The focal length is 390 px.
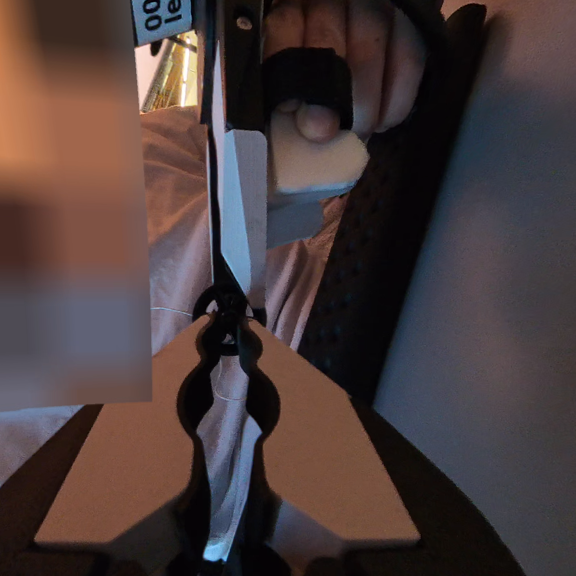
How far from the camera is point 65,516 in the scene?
57mm

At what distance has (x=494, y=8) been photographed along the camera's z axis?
293mm

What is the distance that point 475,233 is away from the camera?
0.664ft

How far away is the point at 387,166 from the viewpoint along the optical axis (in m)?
0.28

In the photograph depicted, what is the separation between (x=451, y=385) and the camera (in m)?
0.17

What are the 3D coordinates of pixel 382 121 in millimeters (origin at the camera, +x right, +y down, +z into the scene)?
(43, -77, 218)

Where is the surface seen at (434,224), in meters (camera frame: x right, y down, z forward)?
(0.078, -0.031, 0.239)

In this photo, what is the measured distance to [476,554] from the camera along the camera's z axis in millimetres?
60

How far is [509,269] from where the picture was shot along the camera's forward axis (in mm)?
171

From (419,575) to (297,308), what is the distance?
29.0 centimetres

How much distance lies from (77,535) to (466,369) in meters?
0.15

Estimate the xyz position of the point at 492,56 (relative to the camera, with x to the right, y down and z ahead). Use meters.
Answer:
(0.111, -0.125, 0.267)

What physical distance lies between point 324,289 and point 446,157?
106 mm

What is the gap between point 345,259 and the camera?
28.1 centimetres

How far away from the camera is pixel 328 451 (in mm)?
78
